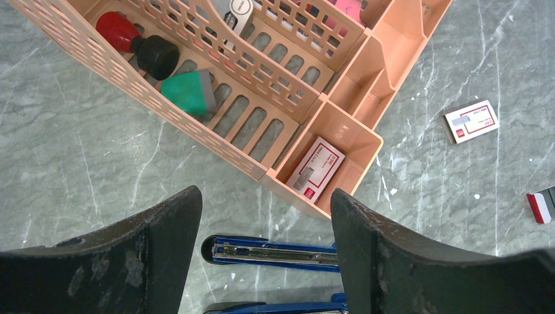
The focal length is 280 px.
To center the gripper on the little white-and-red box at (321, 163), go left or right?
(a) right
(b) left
(a) right
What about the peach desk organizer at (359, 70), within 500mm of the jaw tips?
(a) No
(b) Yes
(b) Yes
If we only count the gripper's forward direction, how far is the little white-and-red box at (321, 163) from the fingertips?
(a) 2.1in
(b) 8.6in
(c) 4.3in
(c) 4.3in
